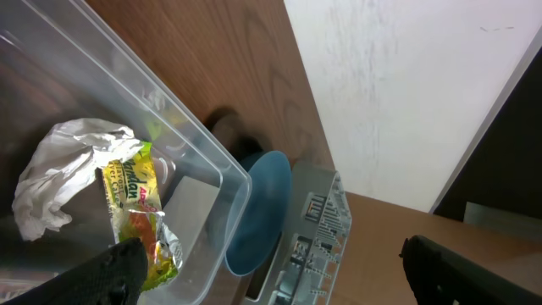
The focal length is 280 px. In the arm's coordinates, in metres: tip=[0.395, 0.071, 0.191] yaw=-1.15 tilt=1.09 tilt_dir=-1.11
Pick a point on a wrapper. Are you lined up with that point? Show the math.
Wrapper: pixel (130, 182)
Going straight down, the gripper lands at: (1, 143)
Error right in the picture: about 0.063 m
Error up in the picture: about -0.053 m
Picture right, in the arm's axes = (cos(yaw), sin(yaw)) = (cos(-1.15), sin(-1.15)) = (0.408, -0.913)
Picture up, in the arm's axes = (-sin(yaw), cos(yaw)) = (0.913, 0.408)
Move = error right * picture right + error up * picture up = 0.063 * (0.408, -0.913) + (-0.053) * (0.913, 0.408) = (-0.023, -0.079) m
New position = tip + move = (0.395, 0.071) + (-0.023, -0.079) = (0.372, -0.008) m
Length of the move = sqrt((-0.023)^2 + (-0.079)^2) = 0.082 m
Lined up (within 0.02 m)? 0.082 >= 0.02, so no
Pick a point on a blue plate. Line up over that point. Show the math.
Blue plate: pixel (260, 225)
Going straight down, the gripper lands at: (1, 143)
Error right in the picture: about 0.290 m
Error up in the picture: about -0.261 m
Picture right, in the arm's axes = (cos(yaw), sin(yaw)) = (cos(-1.15), sin(-1.15)) = (0.408, -0.913)
Picture up, in the arm's axes = (-sin(yaw), cos(yaw)) = (0.913, 0.408)
Move = error right * picture right + error up * picture up = 0.290 * (0.408, -0.913) + (-0.261) * (0.913, 0.408) = (-0.120, -0.371) m
New position = tip + move = (0.395, 0.071) + (-0.120, -0.371) = (0.275, -0.300) m
Length of the move = sqrt((-0.120)^2 + (-0.371)^2) = 0.390 m
Lined up to begin with (within 0.02 m)? 0.390 >= 0.02, so no
